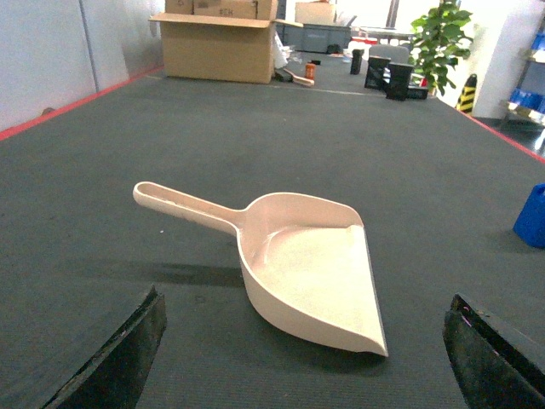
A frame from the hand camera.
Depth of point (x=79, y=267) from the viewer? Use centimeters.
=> about 41 cm
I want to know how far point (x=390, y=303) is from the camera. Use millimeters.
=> about 380 mm
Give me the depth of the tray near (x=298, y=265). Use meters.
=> about 0.43 m
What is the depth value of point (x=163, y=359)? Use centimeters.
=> about 31 cm
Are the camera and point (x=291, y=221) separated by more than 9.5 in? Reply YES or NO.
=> YES
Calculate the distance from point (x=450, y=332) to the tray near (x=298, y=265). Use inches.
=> about 13 in
